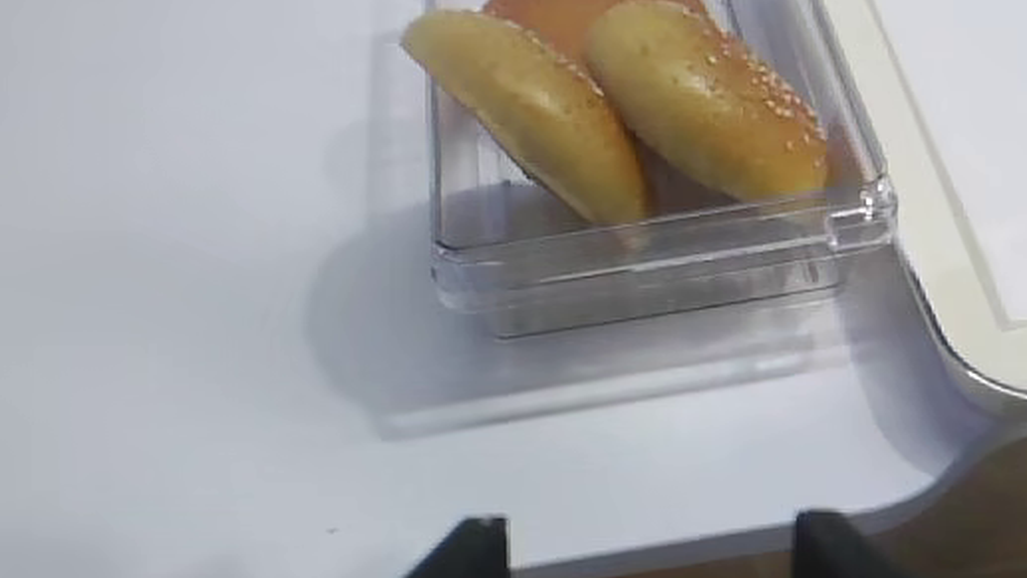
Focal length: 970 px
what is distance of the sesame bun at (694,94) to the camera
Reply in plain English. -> The estimated depth of the sesame bun at (694,94) from the camera is 11.2 in.
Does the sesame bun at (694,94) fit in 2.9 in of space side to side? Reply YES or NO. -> YES
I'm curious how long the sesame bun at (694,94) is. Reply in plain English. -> Along its longest axis, the sesame bun at (694,94) measures 3.2 in.
